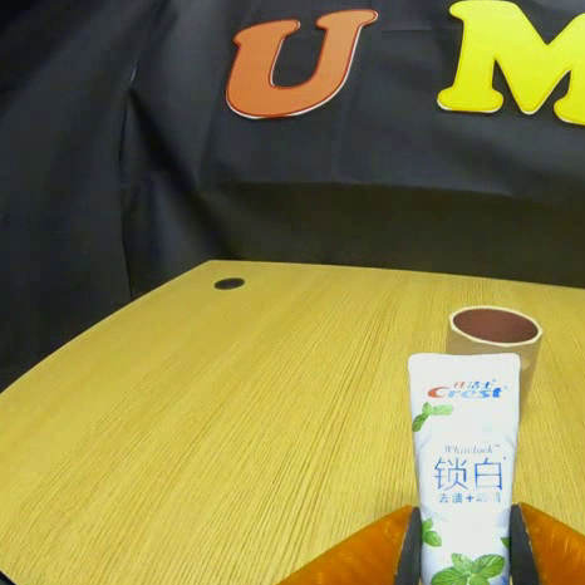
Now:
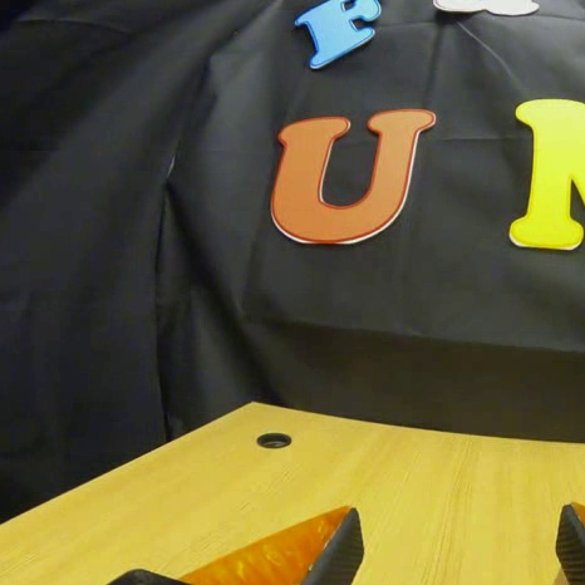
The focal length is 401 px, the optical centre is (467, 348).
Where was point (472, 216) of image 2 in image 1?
[406, 89]
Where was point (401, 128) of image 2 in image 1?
[345, 24]
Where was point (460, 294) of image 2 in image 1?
[390, 151]
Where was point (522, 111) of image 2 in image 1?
[456, 8]
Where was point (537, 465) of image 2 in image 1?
[460, 294]
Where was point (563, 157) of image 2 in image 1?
[488, 42]
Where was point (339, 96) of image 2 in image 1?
[291, 4]
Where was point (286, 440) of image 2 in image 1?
[240, 282]
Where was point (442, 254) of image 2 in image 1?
[376, 118]
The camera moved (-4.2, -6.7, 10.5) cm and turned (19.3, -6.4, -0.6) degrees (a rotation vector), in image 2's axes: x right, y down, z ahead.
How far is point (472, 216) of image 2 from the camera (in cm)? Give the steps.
In image 1: (406, 89)
Lens distortion: too large to triangulate
Depth ≈ 56.9 cm
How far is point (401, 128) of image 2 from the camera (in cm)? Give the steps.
In image 1: (345, 24)
Lens distortion: too large to triangulate
Depth ≈ 57.0 cm
